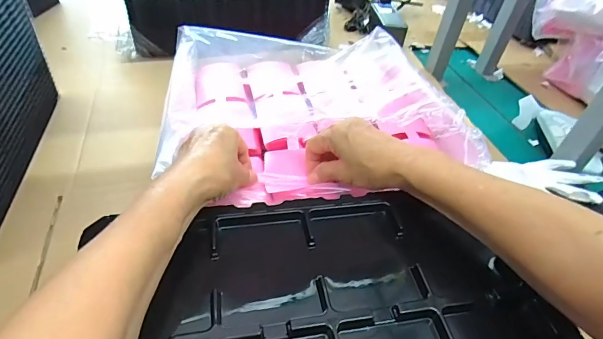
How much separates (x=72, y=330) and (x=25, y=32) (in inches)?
18.55

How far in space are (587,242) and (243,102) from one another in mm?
418

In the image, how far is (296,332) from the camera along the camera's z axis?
0.896ft

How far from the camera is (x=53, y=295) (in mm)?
201

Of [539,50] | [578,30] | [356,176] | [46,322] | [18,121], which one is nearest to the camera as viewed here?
[46,322]

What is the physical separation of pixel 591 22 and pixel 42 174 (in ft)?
2.848

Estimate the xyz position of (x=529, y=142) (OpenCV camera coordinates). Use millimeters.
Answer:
(385, -46, 642)

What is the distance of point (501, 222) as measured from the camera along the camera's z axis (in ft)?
0.898

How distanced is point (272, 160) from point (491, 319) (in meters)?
0.274

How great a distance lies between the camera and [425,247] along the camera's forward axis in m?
0.376

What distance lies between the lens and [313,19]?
738 mm

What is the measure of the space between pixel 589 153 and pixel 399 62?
271mm

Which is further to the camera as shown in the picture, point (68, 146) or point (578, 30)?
point (578, 30)

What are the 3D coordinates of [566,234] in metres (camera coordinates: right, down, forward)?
(0.170, 0.042, 0.243)

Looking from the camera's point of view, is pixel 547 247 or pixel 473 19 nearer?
pixel 547 247

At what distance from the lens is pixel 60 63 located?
652mm

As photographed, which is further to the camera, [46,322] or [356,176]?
[356,176]

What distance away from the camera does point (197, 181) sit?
0.973ft

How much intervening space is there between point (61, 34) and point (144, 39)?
0.648 feet

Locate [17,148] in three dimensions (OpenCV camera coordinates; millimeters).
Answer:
(-343, -26, 460)

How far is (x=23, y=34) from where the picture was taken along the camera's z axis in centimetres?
48.9

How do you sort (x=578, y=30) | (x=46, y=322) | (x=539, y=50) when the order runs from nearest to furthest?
(x=46, y=322) < (x=578, y=30) < (x=539, y=50)

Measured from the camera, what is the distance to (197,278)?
0.340 m
